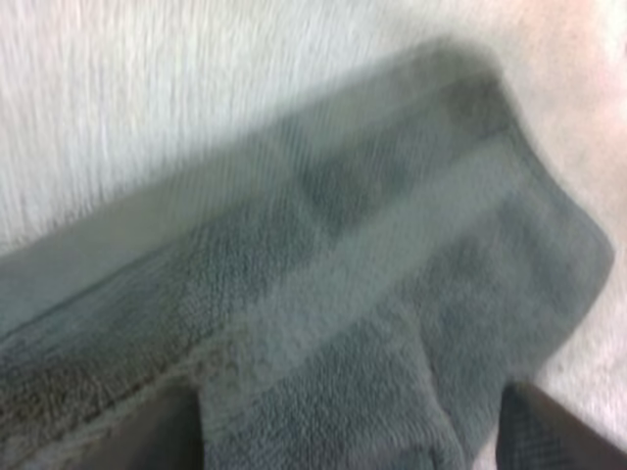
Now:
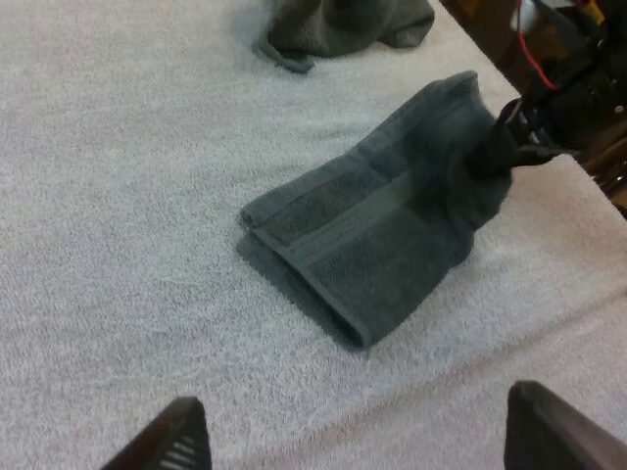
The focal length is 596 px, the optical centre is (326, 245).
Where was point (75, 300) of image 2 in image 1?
out of view
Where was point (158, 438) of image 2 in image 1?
on the gripper
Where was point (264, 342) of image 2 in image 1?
out of view
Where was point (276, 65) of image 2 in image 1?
out of view
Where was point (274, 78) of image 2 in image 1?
out of view
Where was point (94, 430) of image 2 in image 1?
out of view
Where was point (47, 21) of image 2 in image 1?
out of view
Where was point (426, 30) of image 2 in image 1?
out of view
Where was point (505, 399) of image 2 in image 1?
out of view
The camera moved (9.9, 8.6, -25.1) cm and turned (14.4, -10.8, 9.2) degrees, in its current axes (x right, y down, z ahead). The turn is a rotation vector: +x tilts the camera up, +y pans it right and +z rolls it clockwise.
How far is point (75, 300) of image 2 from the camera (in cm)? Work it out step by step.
Same point in image 1: out of view, so can't triangulate
Depth: about 29.9 cm
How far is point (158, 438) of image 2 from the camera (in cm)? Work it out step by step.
Same point in image 1: it moves with the camera, so can't triangulate
Depth: about 9.0 cm
